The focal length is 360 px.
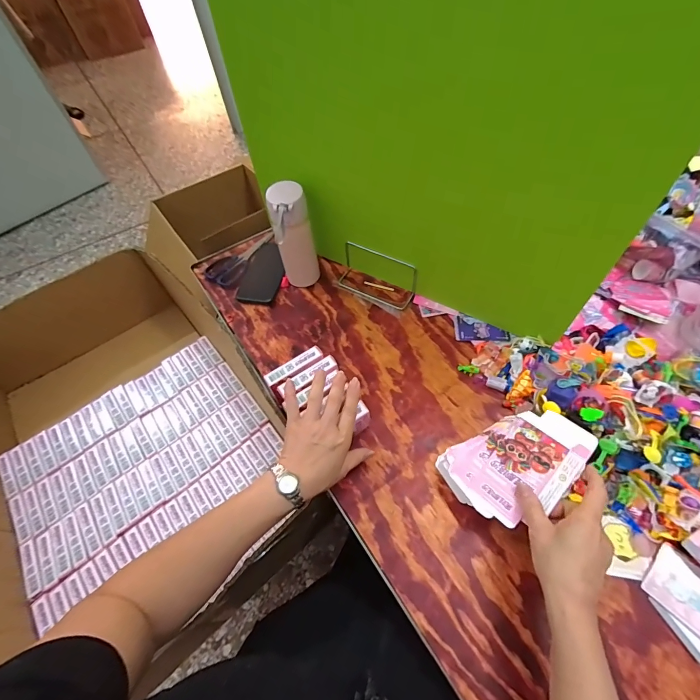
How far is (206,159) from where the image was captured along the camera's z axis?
2.13 m

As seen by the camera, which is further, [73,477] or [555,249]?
[73,477]

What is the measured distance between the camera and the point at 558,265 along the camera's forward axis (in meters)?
0.61

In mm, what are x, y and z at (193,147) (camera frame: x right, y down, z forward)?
(-938, -1224, 2121)

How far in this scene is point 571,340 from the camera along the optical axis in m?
0.57

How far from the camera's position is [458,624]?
41.7 centimetres

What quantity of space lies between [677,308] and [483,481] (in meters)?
0.47

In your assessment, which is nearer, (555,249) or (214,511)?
(214,511)

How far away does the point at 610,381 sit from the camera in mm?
511

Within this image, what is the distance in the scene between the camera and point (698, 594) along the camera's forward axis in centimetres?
40.3

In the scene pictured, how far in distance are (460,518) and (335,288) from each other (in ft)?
1.48

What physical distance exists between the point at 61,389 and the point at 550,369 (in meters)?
1.06

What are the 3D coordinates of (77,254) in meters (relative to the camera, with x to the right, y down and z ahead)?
(-1.274, -0.449, 1.690)

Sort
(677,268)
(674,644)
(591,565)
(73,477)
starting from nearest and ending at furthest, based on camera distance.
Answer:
1. (591,565)
2. (674,644)
3. (677,268)
4. (73,477)

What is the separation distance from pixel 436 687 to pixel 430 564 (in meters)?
0.11

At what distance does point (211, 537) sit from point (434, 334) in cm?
44.6

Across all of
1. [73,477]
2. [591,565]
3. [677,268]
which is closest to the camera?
[591,565]

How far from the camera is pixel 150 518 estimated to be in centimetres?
62.1

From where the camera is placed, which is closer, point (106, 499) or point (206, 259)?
point (106, 499)

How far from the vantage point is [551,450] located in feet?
1.44

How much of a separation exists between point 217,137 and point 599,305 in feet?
8.03

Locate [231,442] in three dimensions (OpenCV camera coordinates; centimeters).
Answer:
(-21.6, 17.0, 67.5)

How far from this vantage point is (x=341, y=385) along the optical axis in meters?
0.49
